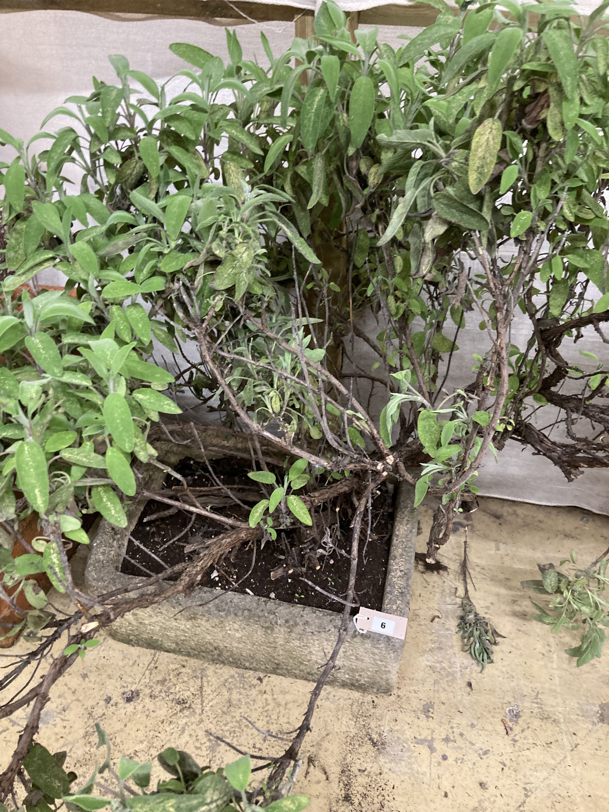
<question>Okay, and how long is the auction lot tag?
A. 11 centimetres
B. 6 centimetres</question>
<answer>B</answer>
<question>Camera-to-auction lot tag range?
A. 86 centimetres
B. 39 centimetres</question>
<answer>A</answer>
